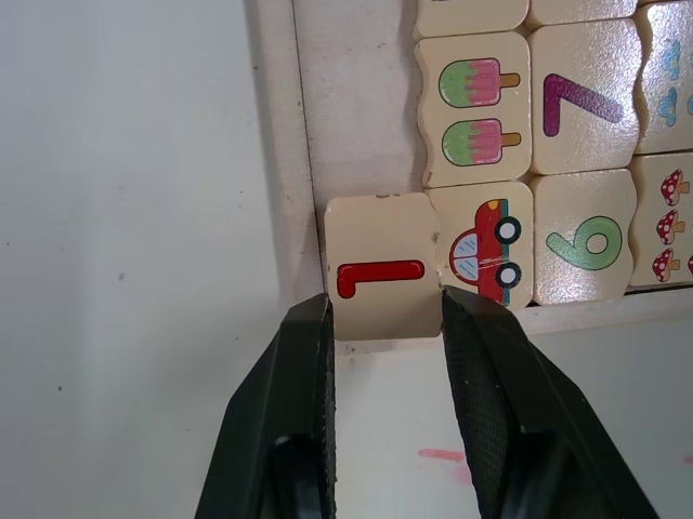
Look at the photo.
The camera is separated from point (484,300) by 8.8 cm.
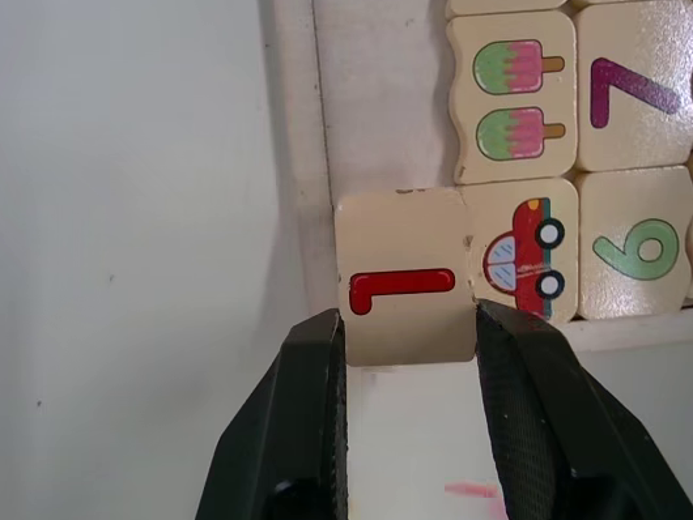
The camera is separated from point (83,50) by 10.9 cm.
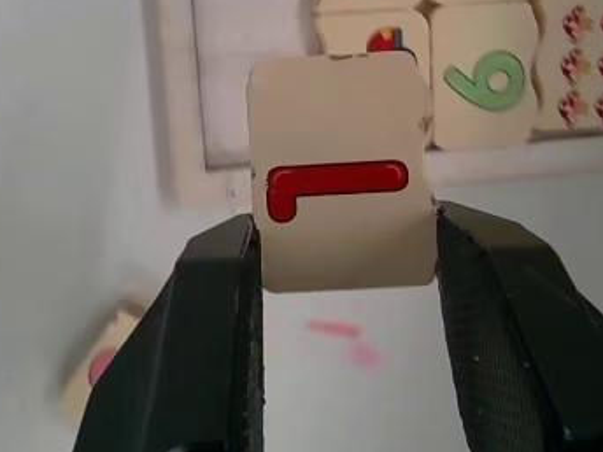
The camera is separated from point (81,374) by 17.5 cm.
